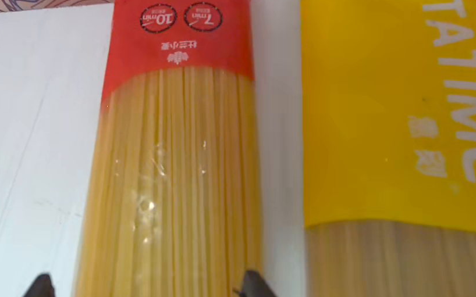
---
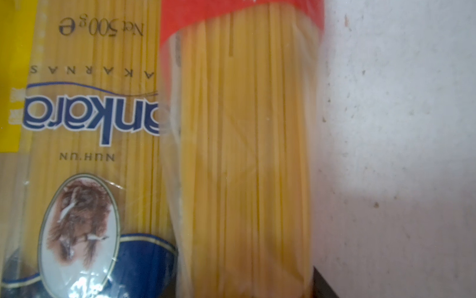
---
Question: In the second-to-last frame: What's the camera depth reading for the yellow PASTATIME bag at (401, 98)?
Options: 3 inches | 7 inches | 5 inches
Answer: 7 inches

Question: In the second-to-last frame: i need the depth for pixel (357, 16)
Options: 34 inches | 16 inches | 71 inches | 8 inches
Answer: 8 inches

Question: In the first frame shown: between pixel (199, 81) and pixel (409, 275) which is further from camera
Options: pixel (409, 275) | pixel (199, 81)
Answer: pixel (199, 81)

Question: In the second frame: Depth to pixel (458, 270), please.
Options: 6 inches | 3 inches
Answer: 3 inches

